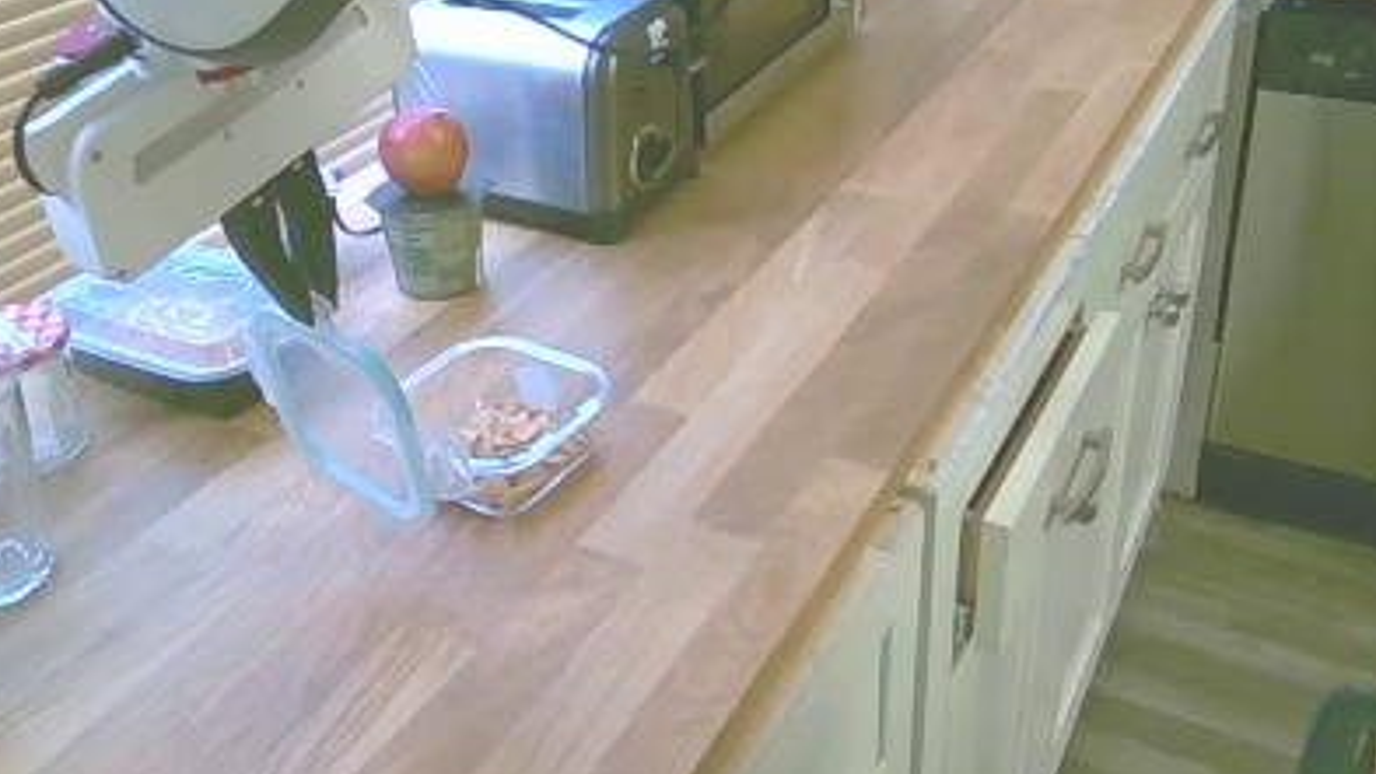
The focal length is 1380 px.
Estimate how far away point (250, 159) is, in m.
0.631
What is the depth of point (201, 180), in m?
0.612
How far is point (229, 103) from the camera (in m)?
0.614
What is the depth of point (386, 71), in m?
0.685
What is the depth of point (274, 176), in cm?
65.6
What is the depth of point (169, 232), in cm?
60.6
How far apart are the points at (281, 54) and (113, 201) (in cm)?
16.1
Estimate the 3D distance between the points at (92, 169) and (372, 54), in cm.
15.8
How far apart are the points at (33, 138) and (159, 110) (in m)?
0.051
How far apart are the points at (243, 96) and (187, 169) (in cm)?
4.2
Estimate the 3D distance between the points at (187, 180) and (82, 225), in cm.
5.1
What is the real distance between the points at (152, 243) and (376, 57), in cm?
14.5
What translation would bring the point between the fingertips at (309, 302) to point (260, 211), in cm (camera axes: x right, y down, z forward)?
-0.9, -4.6, -6.4
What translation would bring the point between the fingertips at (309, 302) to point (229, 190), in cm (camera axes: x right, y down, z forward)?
-1.6, -5.5, -9.3
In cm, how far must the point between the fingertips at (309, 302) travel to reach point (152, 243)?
13.1
